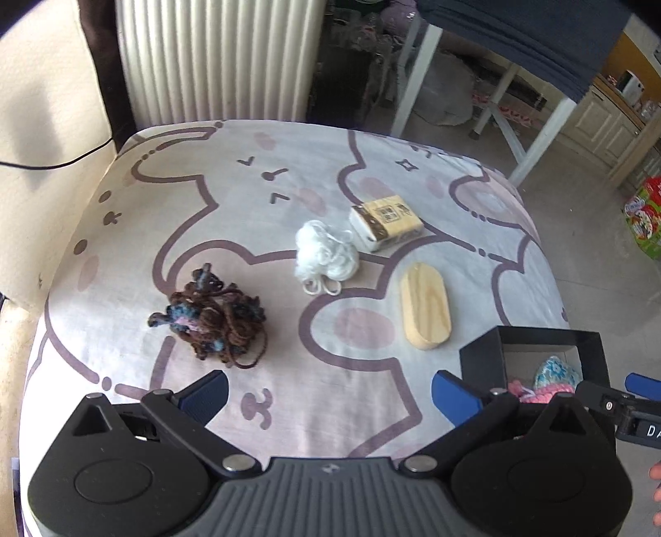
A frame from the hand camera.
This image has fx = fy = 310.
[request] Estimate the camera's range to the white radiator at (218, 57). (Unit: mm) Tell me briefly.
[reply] 353 mm from the camera.
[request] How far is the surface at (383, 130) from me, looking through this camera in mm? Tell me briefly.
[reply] 815 mm from the camera.
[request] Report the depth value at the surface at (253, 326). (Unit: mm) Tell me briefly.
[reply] Roughly 249 mm from the viewpoint.
